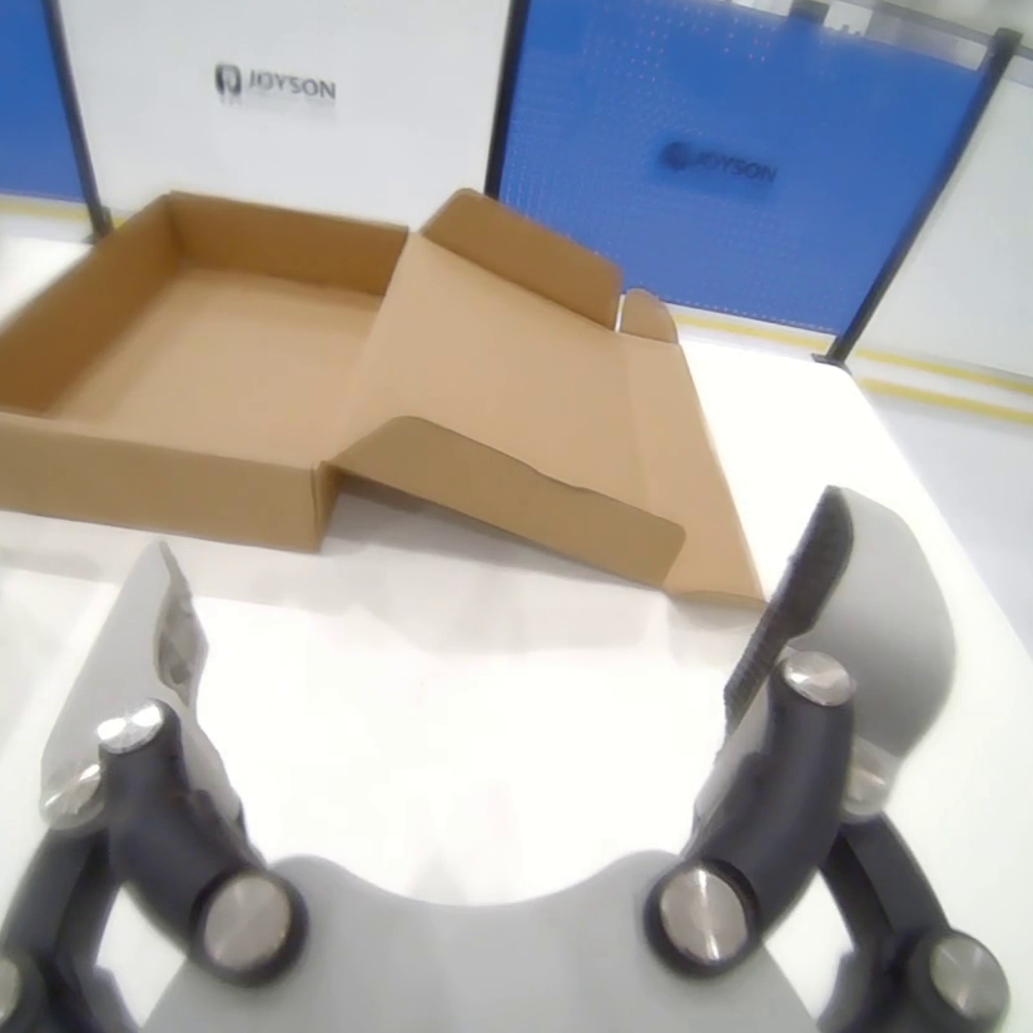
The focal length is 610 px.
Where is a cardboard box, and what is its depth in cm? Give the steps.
Position in the image: (222, 359)
Endpoints: (8, 325), (699, 409)
Span in the image = √((699 − 8)² + (409 − 325)²) = 696 px
Real span ≈ 49.1 cm
Distance = focal length × real span / span in the image = 610 × 49.1 / 696 = 43.0 cm
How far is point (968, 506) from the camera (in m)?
1.95
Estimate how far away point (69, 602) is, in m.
0.30
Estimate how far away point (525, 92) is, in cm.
191.9
